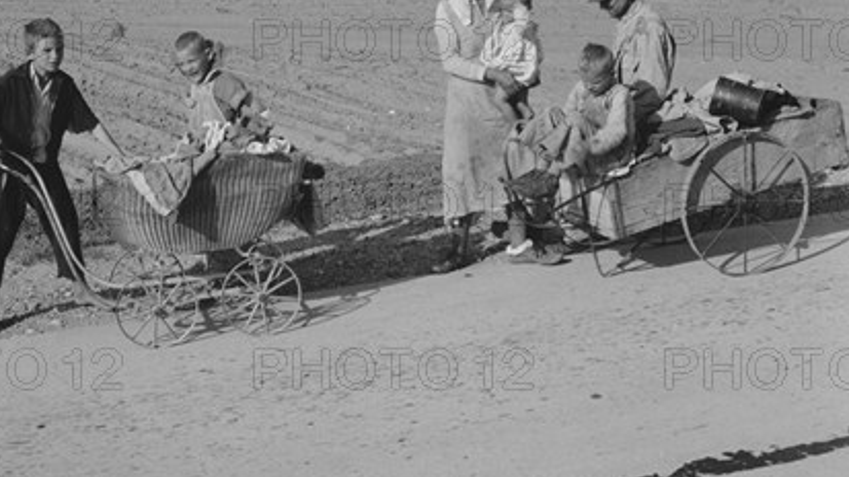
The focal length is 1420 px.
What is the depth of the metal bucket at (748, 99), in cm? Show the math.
Edge pixels: (713, 84), (784, 106)
Physical size ≈ 41.2 cm
Size in the image = sqrt((784 - 713)^2 + (106 - 84)^2) = 74 px
Distance from the camera = focal length * physical size / size in the image = 1420 * 41.2 / 74 = 790.6 cm
